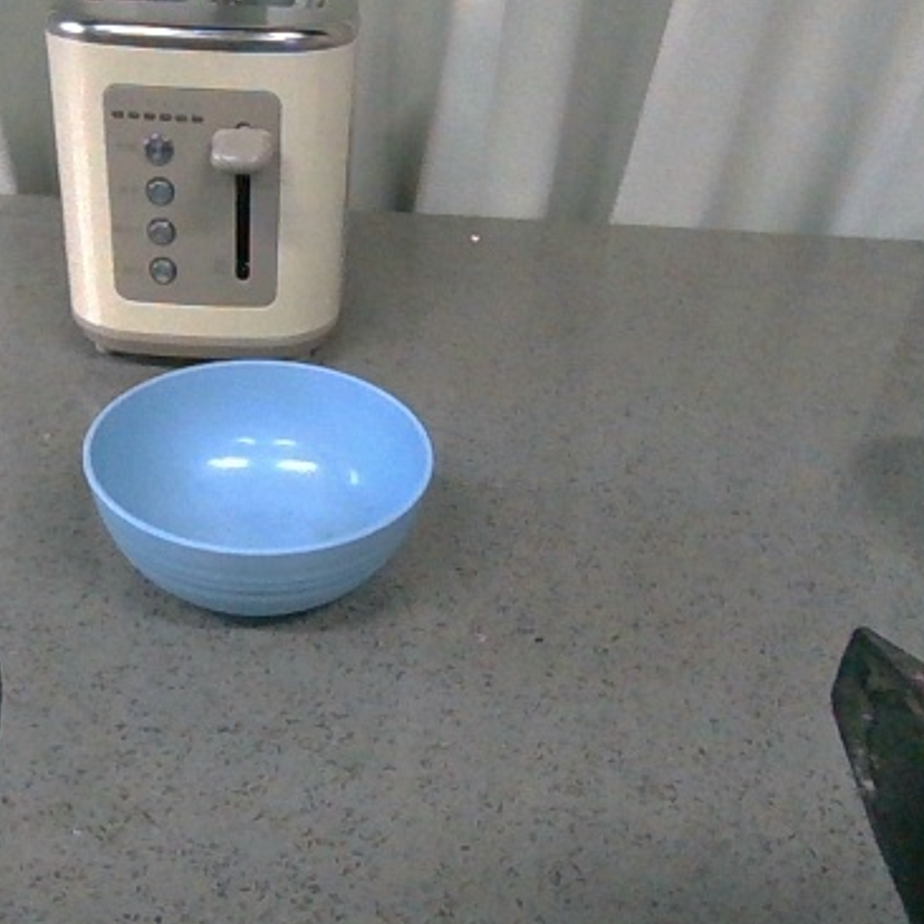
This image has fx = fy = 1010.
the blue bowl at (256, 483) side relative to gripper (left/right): left
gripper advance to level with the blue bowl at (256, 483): 303 millimeters
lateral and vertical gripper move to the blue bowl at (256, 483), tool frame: left: 34 millimeters; down: 167 millimeters
